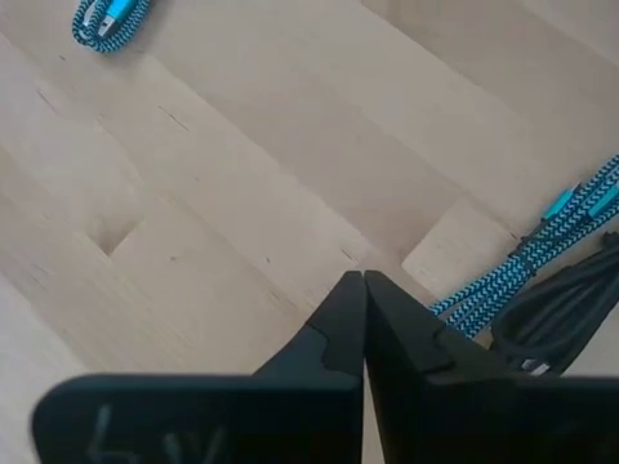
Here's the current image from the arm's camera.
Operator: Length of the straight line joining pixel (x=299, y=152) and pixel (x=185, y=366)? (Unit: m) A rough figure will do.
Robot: 0.12 m
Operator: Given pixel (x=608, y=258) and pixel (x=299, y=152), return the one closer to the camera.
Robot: pixel (x=608, y=258)
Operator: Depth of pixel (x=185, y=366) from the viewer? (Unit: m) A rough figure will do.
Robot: 0.20 m
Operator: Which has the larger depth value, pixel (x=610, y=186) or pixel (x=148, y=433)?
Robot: pixel (x=610, y=186)
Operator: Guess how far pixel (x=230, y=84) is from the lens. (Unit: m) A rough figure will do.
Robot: 0.22 m
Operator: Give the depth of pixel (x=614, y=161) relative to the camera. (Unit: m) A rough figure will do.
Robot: 0.18 m
